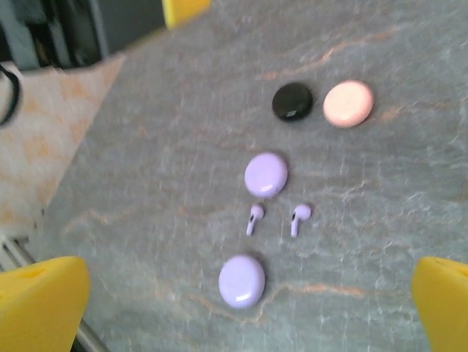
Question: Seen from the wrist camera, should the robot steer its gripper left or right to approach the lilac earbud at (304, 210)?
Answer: right

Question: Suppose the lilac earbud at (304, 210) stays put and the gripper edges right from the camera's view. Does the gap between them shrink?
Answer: yes

